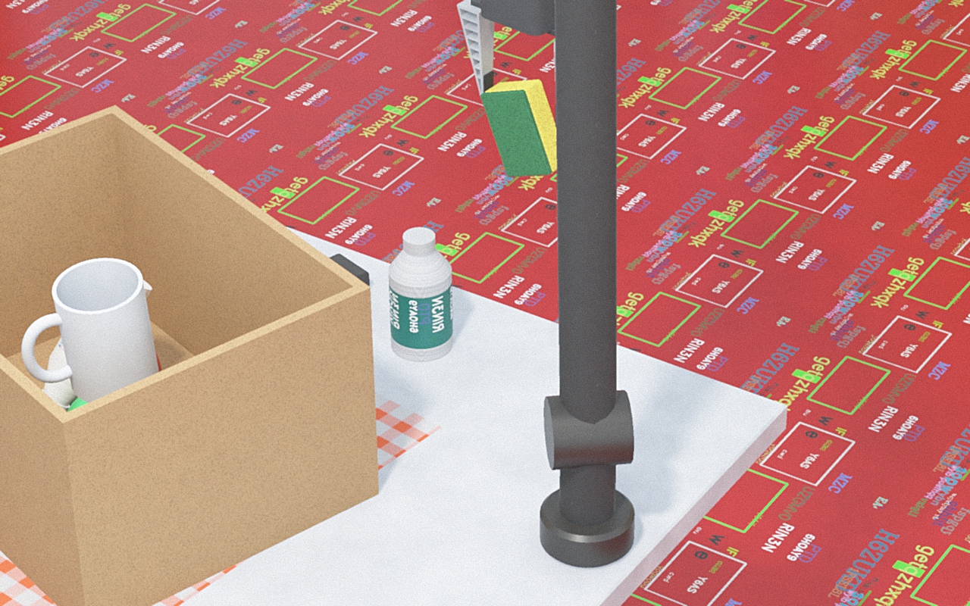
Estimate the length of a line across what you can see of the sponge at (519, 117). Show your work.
Physical span ~ 9.2 cm
Edges: (508, 82), (539, 175)
Span in pixels = sqrt((539 - 508)**2 + (175 - 82)**2) = 98 px
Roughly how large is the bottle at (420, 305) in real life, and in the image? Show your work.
Physical span ~ 13.1 cm
Edges: (418, 227), (422, 361)
Span in pixels = sqrt((422 - 418)**2 + (361 - 227)**2) = 134 px
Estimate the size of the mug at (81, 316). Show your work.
Physical span ~ 11.2 cm
Edges: (73, 266), (96, 399)
Span in pixels = sqrt((96 - 73)**2 + (399 - 266)**2) = 135 px
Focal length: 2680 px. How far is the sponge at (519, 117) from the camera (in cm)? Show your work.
Depth = focal length * physical span / span in pixels = 2680 * 9.2 / 98 = 251.6 cm
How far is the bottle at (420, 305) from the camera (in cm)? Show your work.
Depth = focal length * physical span / span in pixels = 2680 * 13.1 / 134 = 262.0 cm
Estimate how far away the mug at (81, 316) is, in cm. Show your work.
Depth = focal length * physical span / span in pixels = 2680 * 11.2 / 135 = 222.3 cm
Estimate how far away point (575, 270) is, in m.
2.153
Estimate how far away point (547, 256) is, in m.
3.824
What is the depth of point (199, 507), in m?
2.232
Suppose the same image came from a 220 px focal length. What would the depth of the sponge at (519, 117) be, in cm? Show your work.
Depth = focal length * physical span / span in pixels = 220 * 9.2 / 98 = 20.7 cm
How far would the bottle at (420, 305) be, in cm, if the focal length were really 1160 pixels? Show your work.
Depth = focal length * physical span / span in pixels = 1160 * 13.1 / 134 = 113.4 cm
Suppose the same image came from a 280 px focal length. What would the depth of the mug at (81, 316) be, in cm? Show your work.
Depth = focal length * physical span / span in pixels = 280 * 11.2 / 135 = 23.2 cm
